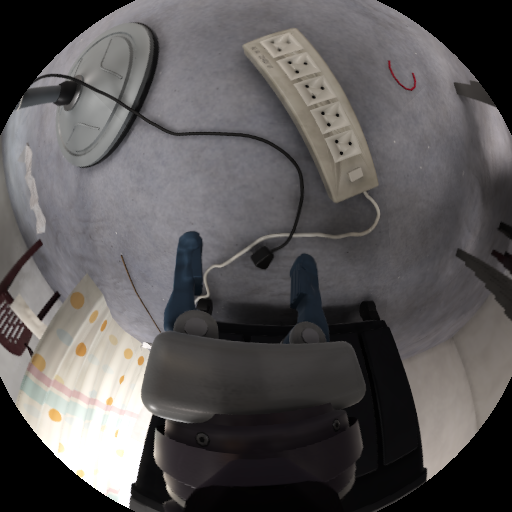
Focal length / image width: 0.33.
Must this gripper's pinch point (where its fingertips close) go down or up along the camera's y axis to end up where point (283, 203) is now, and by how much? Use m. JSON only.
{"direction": "up", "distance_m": 0.092}

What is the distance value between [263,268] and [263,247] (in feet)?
0.13

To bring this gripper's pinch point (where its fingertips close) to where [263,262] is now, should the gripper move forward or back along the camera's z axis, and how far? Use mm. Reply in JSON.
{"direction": "forward", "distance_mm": 193}

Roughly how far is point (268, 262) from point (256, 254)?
0.090ft

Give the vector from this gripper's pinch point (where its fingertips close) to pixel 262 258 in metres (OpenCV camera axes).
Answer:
(0.017, 0.006, 0.189)

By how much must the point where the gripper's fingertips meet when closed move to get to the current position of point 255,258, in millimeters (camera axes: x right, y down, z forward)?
(4, 6, 196)

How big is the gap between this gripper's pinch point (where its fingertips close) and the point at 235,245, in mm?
231

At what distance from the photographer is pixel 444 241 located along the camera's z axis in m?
0.28

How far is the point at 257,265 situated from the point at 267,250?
3.4 cm

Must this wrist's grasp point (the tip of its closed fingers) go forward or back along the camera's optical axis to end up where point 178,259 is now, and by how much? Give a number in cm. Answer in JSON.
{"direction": "back", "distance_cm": 3.3}

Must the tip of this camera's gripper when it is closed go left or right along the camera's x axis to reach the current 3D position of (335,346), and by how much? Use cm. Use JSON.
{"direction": "right", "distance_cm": 3.4}

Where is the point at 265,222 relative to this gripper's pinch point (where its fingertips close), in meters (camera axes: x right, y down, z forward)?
(0.023, -0.062, 0.192)

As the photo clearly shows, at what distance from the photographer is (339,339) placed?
309mm

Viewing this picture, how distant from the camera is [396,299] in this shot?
0.43 metres

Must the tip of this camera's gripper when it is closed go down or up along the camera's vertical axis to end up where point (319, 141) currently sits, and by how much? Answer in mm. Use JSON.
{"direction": "up", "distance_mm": 161}

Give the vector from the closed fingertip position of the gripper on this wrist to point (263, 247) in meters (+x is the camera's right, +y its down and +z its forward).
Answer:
(0.019, -0.015, 0.202)

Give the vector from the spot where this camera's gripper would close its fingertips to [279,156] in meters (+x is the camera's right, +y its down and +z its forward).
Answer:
(0.043, -0.160, 0.119)

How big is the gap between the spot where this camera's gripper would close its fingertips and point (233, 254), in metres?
0.24

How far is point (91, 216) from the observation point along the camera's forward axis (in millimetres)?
319

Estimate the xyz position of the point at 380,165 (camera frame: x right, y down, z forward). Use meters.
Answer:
(0.227, -0.165, 0.222)
